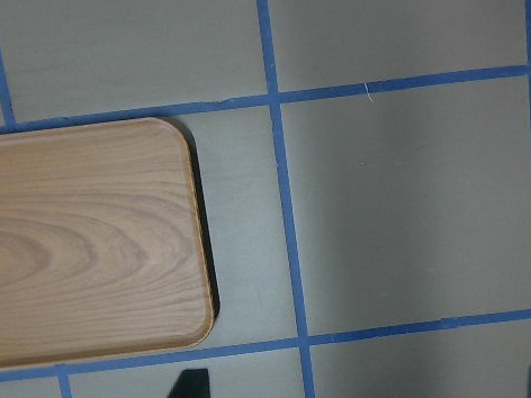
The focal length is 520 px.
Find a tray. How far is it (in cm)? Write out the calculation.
Pixel: (86, 261)
Edge pixels: (62, 129), (89, 357)
Apparent size = √((89 - 62)² + (357 - 129)²) = 230 px
Actual size ≈ 22.3 cm
Depth = focal length · actual size / apparent size = 520 · 22.3 / 230 = 50.4 cm
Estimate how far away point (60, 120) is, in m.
0.478
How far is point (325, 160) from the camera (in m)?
0.490
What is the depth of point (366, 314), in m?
0.515
